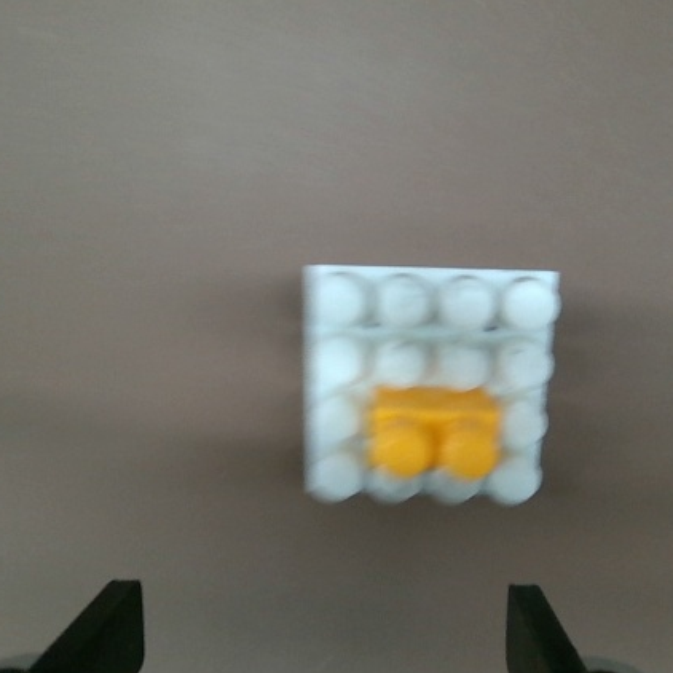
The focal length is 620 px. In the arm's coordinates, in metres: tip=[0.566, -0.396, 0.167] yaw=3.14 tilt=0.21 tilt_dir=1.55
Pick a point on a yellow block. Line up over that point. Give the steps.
Yellow block: at (434, 425)
Going straight down, the gripper lands at: (347, 386)
Gap right in the image ≈ 0.042 m
Gap up in the image ≈ -0.010 m
Image right, in the arm's axes = (cos(yaw), sin(yaw)) = (cos(3.14), sin(3.14)) = (-1.000, 0.002)
Image up, in the arm's axes = (-sin(yaw), cos(yaw)) = (-0.002, -1.000)
Move = gap right · image right + gap up · image up = 0.042 · (-1.000, 0.002) + (-0.010) · (-0.002, -1.000) = (-0.042, 0.010) m
Target = tip + move = (0.566, -0.396) + (-0.042, 0.010) = (0.524, -0.386) m
Length of the move = √((-0.042)² + 0.010²) = 0.043 m
Lined up to begin with (within 0.02 m)? 0.043 ≥ 0.02, so no
